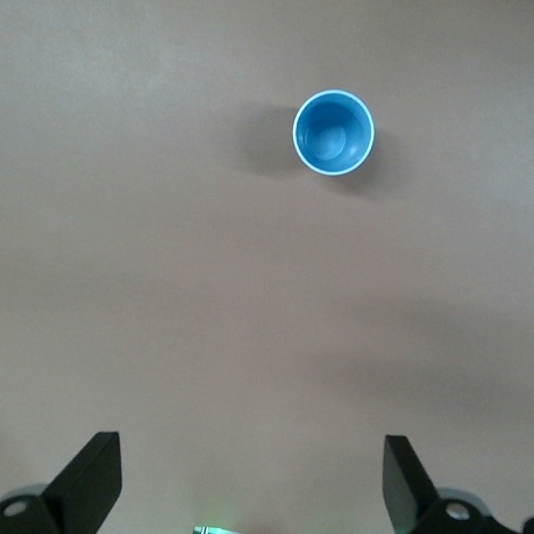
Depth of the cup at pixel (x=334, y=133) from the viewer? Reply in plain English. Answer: The cup at pixel (x=334, y=133) has a depth from the camera of 529 millimeters.
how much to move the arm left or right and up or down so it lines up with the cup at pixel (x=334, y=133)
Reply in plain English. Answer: Aiming the tool tip at the cup at pixel (x=334, y=133) without moving forward requires 72 millimeters right and 190 millimeters up.
